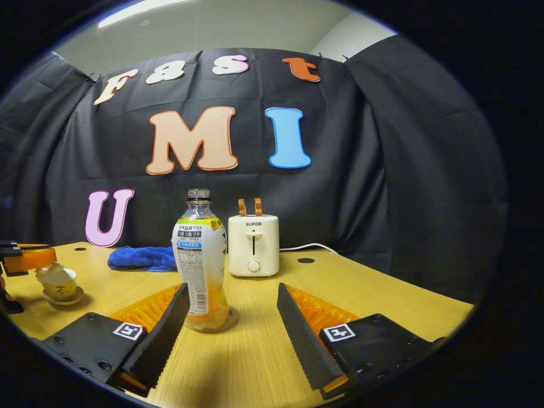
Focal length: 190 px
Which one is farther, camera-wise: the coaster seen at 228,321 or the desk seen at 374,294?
the desk
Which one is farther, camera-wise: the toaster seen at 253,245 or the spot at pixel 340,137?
the spot at pixel 340,137
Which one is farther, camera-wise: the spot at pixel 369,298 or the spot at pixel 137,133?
the spot at pixel 137,133
